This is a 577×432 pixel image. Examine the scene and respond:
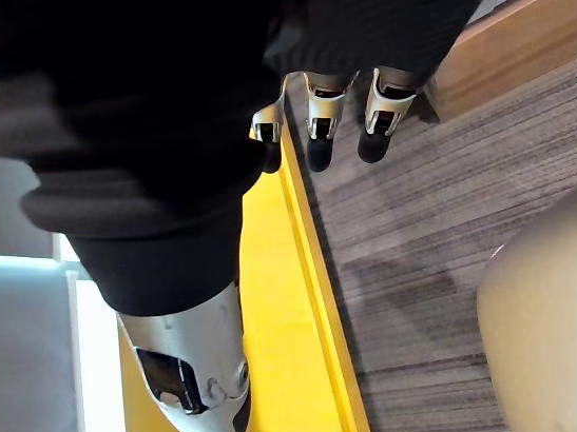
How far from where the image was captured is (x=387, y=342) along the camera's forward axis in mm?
587

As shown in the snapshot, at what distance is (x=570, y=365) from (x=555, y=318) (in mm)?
14

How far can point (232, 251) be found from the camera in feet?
0.206

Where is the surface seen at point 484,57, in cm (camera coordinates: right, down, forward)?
(28.9, -23.3, 50.9)

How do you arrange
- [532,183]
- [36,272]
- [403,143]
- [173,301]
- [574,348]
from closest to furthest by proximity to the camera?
[173,301], [574,348], [532,183], [403,143], [36,272]

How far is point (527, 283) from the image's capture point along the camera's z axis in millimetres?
116

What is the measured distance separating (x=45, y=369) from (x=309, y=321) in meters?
0.724

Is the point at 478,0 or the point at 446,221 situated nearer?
the point at 478,0

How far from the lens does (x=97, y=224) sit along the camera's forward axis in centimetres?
4.9

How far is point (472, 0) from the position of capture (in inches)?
2.60

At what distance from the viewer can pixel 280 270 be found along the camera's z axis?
0.488m

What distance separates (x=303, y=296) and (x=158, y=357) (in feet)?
1.338

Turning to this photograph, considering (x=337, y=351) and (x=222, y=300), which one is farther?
(x=337, y=351)

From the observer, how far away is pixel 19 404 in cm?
66.5

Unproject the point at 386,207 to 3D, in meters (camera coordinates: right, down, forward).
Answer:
(0.192, -0.017, 0.644)

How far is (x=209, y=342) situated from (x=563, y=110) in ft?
2.284

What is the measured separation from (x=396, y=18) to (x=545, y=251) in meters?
0.099

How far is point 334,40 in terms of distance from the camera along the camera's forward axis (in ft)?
0.217

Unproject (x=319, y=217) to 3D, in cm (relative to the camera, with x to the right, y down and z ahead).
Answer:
(6.7, 0.4, 70.5)

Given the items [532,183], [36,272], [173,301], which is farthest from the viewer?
[36,272]

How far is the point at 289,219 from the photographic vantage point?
498mm

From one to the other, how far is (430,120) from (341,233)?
0.889 ft

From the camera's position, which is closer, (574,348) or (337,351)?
(574,348)
